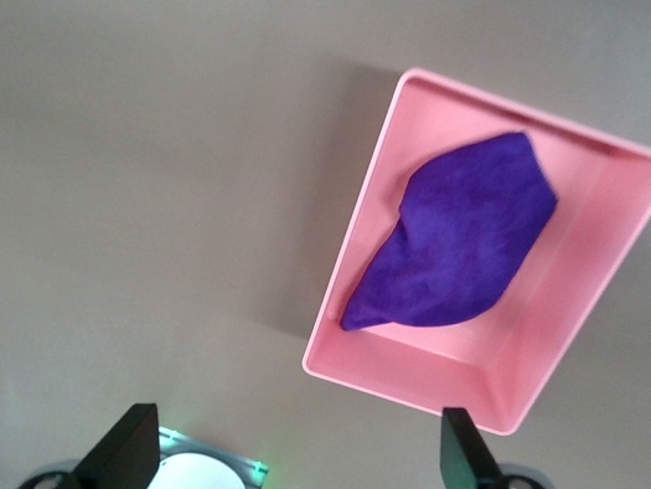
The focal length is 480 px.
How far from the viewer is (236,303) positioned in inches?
23.80

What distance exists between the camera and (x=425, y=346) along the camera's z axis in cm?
59.4

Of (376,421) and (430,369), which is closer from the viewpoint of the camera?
(430,369)

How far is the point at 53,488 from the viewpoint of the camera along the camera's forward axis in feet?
0.347

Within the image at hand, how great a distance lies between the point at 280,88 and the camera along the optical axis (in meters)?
0.494

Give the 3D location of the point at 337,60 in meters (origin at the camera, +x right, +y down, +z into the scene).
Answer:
(0.012, -0.183, 0.476)

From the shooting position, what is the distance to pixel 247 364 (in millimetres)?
641

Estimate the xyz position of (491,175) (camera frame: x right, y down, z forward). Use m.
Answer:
(0.168, -0.070, 0.481)

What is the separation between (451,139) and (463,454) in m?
0.416

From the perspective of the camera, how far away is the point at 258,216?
55.4cm

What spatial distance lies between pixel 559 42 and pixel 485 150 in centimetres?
11.8

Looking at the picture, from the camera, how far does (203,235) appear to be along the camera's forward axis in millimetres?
572

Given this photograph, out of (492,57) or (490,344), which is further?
(490,344)

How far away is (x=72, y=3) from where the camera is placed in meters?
0.487

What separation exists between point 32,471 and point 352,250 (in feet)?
2.169

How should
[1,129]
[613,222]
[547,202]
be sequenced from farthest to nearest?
[1,129] > [547,202] > [613,222]

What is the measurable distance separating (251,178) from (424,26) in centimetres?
23.8

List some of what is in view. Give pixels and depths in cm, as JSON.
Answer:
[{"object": "pink bin", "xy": [433, 372], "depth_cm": 56.4}]
